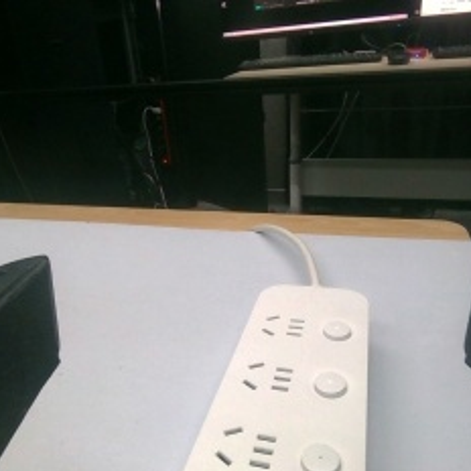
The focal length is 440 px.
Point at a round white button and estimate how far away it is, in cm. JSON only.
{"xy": [319, 457], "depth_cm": 16.6}
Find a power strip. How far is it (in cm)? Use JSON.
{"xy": [281, 439], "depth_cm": 17.7}
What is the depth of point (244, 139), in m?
2.135
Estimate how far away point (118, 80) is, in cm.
205.2
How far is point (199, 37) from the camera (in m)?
2.046
